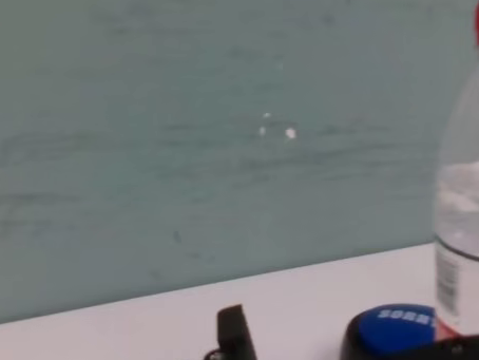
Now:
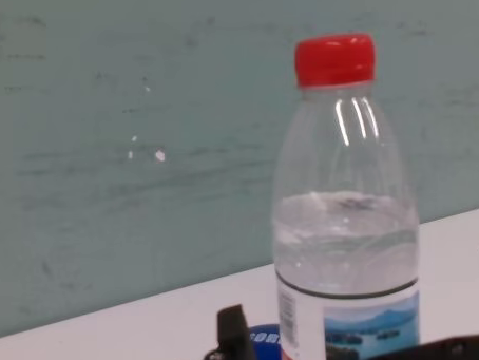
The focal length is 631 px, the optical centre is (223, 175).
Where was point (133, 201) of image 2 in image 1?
[260, 177]
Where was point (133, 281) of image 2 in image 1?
[256, 256]
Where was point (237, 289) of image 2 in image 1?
[360, 273]
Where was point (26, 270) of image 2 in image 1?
[158, 237]
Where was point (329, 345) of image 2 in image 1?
out of view
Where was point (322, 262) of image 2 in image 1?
out of view
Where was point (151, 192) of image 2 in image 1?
[278, 169]
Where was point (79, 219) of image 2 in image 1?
[209, 191]
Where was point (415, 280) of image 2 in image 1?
out of view
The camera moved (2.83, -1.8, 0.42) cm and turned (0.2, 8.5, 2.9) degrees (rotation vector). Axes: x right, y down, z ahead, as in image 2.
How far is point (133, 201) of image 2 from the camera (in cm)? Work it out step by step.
In image 1: (260, 177)
Lens distortion: small
With the camera's turn undone = (260, 177) rotated by (-0.2, -8.5, -2.9) degrees = (166, 180)
Shift in x = 166 − 133 = 33 px
Pixels from centre = 166 − 223 = -57 px
Depth = (focal length × move right − pixels from centre × move ahead) ÷ shift = (631 × 2.83 − (-57) × 0.42) ÷ 33 = (1785.73 − (-23.94)) ÷ 33 = 1809.67 ÷ 33 = 54.8 cm
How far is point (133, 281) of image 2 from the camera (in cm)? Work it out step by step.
In image 1: (256, 256)
Lens distortion: small
With the camera's turn undone = (256, 256) rotated by (-0.2, -8.5, -2.9) degrees = (166, 259)
Shift in x = 166 − 133 = 33 px
Pixels from centre = 166 − 223 = -57 px
Depth = (focal length × move right − pixels from centre × move ahead) ÷ shift = (631 × 2.83 − (-57) × 0.42) ÷ 33 = (1785.73 − (-23.94)) ÷ 33 = 1809.67 ÷ 33 = 54.8 cm
